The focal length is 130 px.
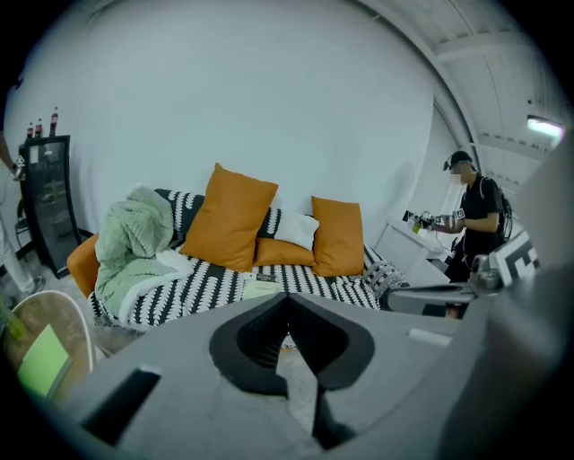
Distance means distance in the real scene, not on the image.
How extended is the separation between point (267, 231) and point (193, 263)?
0.464 m

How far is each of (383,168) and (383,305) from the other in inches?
39.69

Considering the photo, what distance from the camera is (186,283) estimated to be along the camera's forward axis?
1.587 feet

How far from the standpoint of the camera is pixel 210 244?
0.604m

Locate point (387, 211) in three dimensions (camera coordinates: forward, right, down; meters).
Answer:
(1.100, 0.945, -0.139)

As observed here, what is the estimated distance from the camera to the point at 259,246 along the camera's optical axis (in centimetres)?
78.2

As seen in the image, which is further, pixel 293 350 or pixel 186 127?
pixel 186 127

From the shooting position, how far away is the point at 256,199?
67.8cm

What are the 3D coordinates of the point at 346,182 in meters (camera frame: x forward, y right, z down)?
(0.919, 0.440, -0.320)

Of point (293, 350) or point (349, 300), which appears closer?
point (293, 350)

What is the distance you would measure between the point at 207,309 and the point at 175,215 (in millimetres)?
607

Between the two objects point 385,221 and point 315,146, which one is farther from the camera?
point 385,221

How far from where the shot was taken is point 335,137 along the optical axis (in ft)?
2.557

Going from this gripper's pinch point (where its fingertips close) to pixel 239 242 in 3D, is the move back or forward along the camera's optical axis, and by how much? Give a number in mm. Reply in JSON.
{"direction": "forward", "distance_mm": 526}

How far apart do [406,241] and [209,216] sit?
4.835ft

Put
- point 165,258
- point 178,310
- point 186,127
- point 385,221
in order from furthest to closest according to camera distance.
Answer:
point 385,221 → point 186,127 → point 165,258 → point 178,310

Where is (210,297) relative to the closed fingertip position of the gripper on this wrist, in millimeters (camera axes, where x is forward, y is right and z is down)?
(365, -321, 240)

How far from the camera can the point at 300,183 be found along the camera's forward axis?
86.5 centimetres

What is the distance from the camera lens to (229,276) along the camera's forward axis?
2.012 feet

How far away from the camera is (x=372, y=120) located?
0.754m

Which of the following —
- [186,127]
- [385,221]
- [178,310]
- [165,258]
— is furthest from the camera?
[385,221]

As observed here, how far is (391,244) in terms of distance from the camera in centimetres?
108.5

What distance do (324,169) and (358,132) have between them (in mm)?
388

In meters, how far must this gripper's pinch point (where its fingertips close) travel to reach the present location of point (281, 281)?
0.611

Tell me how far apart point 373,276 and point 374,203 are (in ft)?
2.029

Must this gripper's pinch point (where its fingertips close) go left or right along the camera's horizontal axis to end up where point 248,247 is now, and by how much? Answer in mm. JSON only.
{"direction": "left", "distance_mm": 201}

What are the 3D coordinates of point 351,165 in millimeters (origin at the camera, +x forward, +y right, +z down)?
(873, 465, -437)
